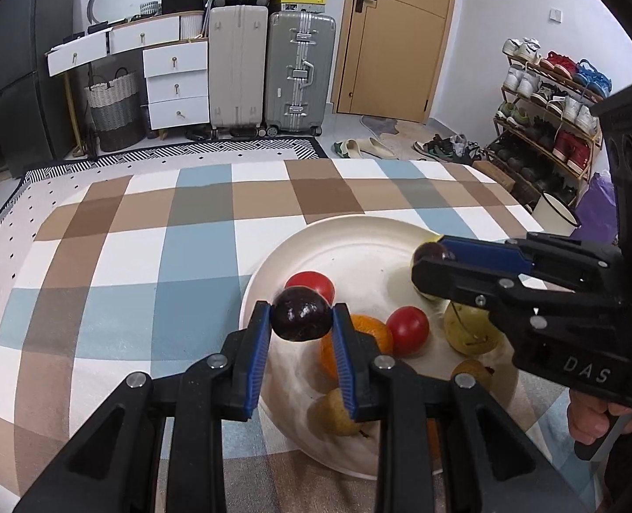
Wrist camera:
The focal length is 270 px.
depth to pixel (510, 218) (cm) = 32.4
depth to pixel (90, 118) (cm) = 112.3
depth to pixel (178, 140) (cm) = 132.7
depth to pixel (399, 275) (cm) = 21.5
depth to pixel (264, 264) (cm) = 17.3
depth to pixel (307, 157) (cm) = 131.3
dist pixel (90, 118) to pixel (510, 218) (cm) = 210.8
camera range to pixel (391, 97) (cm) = 197.9
